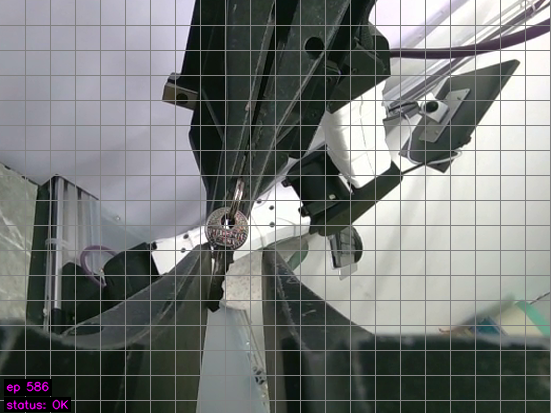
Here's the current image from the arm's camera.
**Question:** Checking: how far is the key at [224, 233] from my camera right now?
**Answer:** 14.2 centimetres

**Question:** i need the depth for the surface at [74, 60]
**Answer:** 57.7 centimetres

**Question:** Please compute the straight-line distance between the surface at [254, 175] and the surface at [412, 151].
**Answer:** 69.6 centimetres

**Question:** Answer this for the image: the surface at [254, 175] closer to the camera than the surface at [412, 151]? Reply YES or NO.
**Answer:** YES

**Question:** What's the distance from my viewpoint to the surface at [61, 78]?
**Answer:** 58.6 centimetres

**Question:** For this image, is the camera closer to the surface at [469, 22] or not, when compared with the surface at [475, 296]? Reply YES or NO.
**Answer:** YES

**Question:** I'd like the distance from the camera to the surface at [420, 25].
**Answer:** 77.1 centimetres

